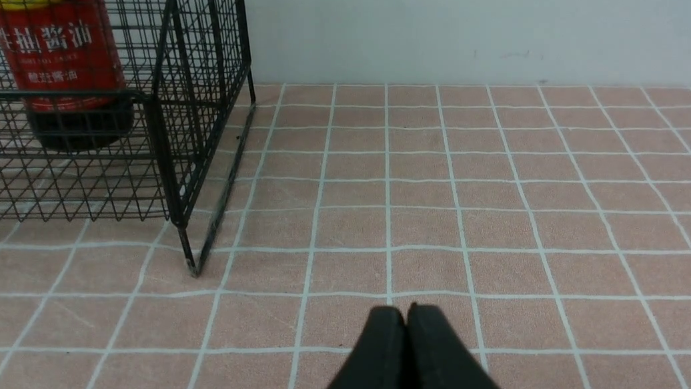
1. Which one is closer to the lens, the spot at pixel (x=549, y=13) or the spot at pixel (x=73, y=278), in this image?
spot at pixel (x=73, y=278)
2. Tell me: the spot at pixel (x=365, y=4) or the spot at pixel (x=141, y=327), which is nearer the camera?
spot at pixel (x=141, y=327)
3. From where the camera sits, does the spot at pixel (x=243, y=341) lie nearer than the spot at pixel (x=423, y=353)? (yes/no)
no
4. Give me the depth of the spot at pixel (x=619, y=47). (in inches) Leave out the unit.
21.5
5. Measure how far the spot at pixel (x=73, y=278) and the spot at pixel (x=619, y=47) are from each other. (in inches) Leave out the unit.
19.2
